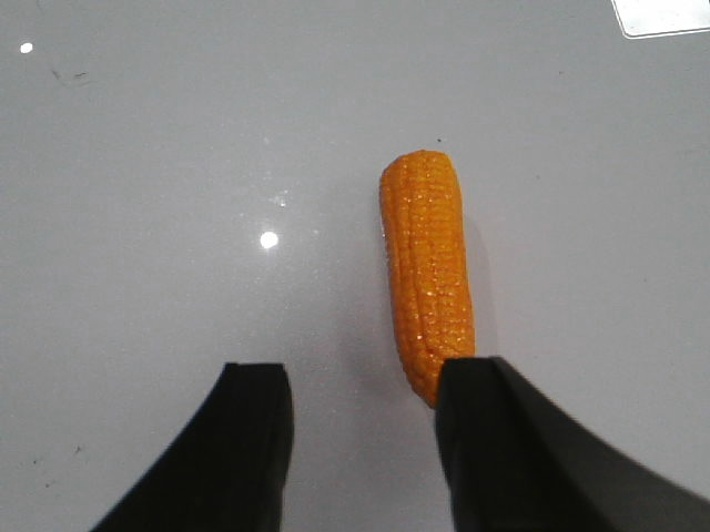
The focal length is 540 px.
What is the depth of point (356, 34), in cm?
40.2
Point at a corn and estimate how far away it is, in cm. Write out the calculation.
Pixel: (419, 193)
Edge pixels: (389, 282), (466, 274)
Apparent size = √((466 - 389)² + (282 - 274)²) = 77 px
Physical size ≈ 3.8 cm
Distance from the camera = focal length · physical size / apparent size = 540 · 3.8 / 77 = 26.6 cm
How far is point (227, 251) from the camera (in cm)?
32.8
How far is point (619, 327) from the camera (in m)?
0.28
